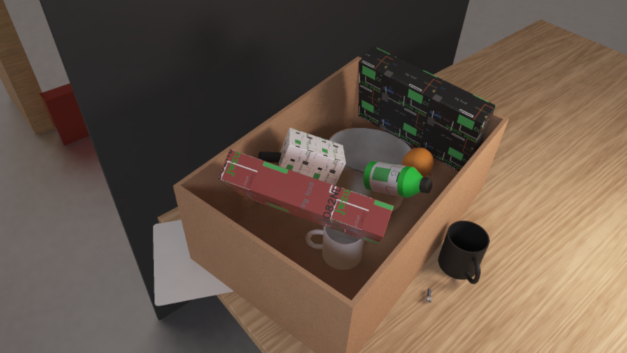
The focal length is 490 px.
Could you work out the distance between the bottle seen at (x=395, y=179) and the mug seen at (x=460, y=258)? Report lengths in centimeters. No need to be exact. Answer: 21 cm.
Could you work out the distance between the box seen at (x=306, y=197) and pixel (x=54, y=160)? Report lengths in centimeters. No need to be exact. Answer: 223 cm.
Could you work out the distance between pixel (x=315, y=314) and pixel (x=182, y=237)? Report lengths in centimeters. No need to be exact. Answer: 41 cm.
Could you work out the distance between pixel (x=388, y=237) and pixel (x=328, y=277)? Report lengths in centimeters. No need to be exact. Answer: 17 cm.
